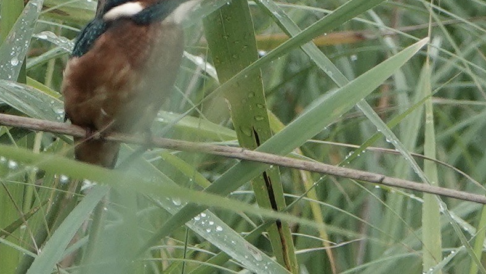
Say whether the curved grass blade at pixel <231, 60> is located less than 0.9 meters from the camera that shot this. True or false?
True
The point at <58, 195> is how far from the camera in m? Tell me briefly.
The point at <58, 195> sits 0.619 meters from the camera.
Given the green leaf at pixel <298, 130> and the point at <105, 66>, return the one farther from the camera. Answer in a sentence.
Comparing the green leaf at pixel <298, 130> with the point at <105, 66>, the object at greater depth is the point at <105, 66>.
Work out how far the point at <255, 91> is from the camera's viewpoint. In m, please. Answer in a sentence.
Along the camera's viewing axis, the point at <255, 91> is 0.611 meters out.
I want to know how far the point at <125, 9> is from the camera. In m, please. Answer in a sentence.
From the lens, the point at <125, 9> is about 0.677 meters away.
